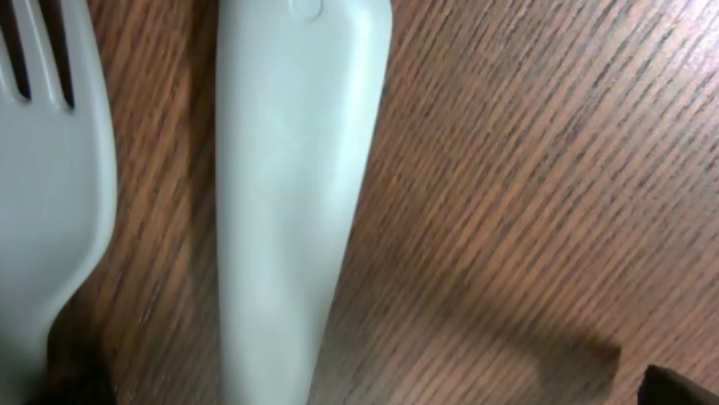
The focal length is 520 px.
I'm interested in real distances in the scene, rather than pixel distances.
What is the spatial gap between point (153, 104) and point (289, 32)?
2.5cm

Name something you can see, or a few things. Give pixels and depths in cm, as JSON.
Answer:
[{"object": "white plastic fork", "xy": [2, 163], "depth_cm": 7.1}, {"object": "white plastic handle", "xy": [297, 195], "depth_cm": 7.2}]

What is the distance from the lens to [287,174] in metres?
0.070

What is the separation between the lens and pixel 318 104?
67 millimetres

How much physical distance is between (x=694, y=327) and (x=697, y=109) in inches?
1.72

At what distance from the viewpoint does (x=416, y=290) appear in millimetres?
90

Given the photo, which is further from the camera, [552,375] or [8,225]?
[552,375]

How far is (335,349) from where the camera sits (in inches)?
3.70

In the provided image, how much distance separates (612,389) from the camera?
0.102m

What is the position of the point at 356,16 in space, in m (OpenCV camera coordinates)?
(0.000, -0.023, 0.063)

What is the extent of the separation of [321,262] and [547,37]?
4.6 centimetres

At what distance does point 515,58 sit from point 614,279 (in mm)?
45

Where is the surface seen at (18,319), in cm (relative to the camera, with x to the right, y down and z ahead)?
(-5.1, 1.8, 7.7)

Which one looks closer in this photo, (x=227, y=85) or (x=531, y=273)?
(x=227, y=85)

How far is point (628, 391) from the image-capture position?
0.103 metres

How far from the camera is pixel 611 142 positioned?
0.081 metres

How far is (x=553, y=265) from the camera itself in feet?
0.293

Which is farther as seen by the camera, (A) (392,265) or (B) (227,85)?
(A) (392,265)
